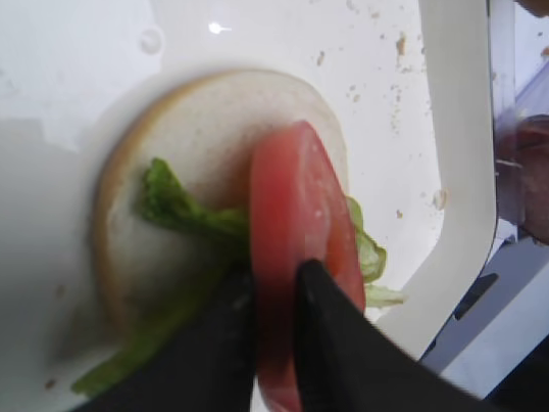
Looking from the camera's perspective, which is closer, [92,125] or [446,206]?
[92,125]

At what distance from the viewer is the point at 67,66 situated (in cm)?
11.2

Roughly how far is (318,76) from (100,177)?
3.26 inches

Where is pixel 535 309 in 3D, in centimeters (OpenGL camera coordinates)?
(22.5, -8.9, -44.1)

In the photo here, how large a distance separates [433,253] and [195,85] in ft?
0.61

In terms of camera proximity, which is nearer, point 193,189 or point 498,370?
point 193,189

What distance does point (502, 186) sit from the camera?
0.25 m

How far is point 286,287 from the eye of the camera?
0.11m

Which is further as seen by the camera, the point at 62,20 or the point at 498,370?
the point at 498,370

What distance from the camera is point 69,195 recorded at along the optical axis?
122mm

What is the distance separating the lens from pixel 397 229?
0.24 metres

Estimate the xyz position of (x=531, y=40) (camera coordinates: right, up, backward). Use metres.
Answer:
(0.150, 0.097, -0.290)

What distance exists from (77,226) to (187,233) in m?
0.03

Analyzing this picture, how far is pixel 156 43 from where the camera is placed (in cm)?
12.5

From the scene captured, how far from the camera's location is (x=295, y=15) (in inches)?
6.08

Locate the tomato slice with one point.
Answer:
(298, 204)

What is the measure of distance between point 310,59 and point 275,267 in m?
0.09

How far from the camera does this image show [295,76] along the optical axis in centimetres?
16.2
